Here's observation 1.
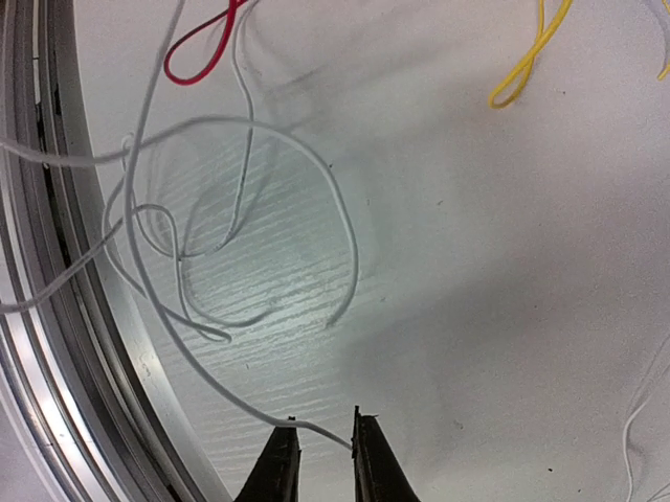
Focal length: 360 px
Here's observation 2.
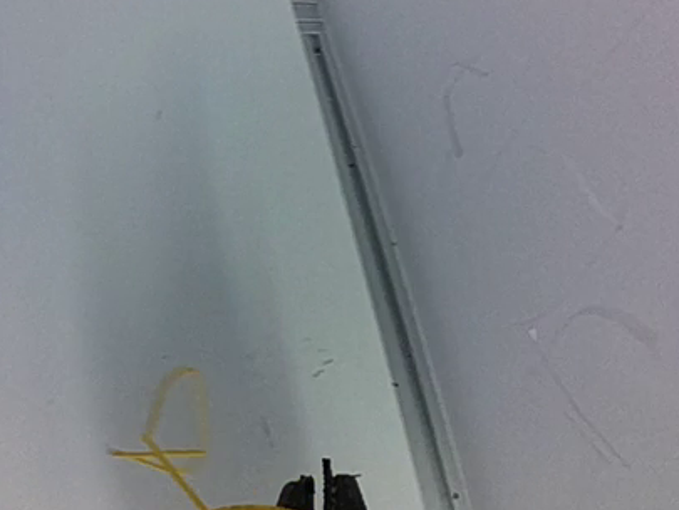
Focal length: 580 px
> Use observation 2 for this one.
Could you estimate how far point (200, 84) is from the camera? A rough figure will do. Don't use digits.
forty-six centimetres
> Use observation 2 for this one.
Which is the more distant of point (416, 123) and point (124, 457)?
point (416, 123)
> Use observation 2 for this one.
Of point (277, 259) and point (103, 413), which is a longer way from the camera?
point (277, 259)
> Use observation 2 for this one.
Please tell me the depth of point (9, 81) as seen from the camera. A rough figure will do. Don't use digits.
forty-one centimetres
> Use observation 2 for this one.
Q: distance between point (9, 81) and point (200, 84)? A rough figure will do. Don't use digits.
seventeen centimetres
